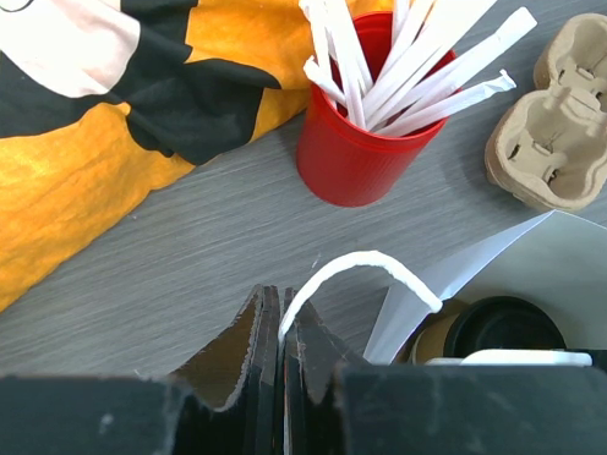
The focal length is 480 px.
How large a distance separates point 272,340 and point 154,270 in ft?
1.187

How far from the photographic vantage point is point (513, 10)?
0.562 metres

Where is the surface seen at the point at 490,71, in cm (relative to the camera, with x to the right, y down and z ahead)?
(20.6, -17.2, 53.7)

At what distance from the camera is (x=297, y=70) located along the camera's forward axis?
399mm

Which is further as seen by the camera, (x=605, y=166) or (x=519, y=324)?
(x=605, y=166)

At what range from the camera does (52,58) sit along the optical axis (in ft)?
0.989

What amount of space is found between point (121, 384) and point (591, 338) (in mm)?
334

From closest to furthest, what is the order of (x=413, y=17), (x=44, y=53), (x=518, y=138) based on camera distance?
(x=44, y=53) < (x=413, y=17) < (x=518, y=138)

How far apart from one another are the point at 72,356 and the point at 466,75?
1.292ft

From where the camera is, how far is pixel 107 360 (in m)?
0.417

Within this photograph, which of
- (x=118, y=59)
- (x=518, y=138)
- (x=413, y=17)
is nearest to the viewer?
(x=118, y=59)

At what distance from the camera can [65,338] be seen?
41.8 cm

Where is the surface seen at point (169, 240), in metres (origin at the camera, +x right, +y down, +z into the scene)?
(-0.127, 0.012, 0.450)

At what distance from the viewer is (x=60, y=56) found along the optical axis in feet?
0.994

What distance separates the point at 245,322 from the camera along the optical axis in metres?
0.110

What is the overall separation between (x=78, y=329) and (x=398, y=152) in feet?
1.033

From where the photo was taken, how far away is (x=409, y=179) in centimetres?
49.3

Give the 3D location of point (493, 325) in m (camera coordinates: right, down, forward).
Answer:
(0.123, 0.064, 0.312)

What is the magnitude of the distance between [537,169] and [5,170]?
46.9 cm

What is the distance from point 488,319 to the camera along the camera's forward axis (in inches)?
12.32

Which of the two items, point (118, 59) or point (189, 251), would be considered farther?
point (189, 251)

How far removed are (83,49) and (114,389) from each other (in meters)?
0.328

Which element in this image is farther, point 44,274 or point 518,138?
point 518,138
